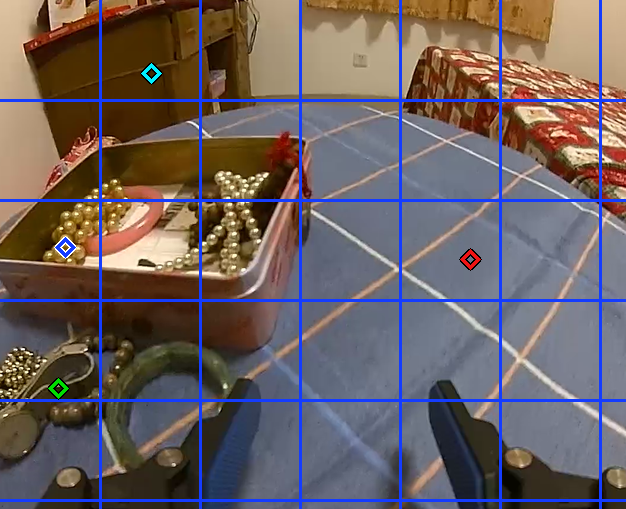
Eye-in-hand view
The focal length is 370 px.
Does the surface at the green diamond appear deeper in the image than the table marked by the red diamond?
no
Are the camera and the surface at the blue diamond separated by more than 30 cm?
no
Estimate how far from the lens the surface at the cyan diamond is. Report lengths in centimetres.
100.8 cm
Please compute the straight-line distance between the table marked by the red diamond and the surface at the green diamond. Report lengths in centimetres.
25.1 cm
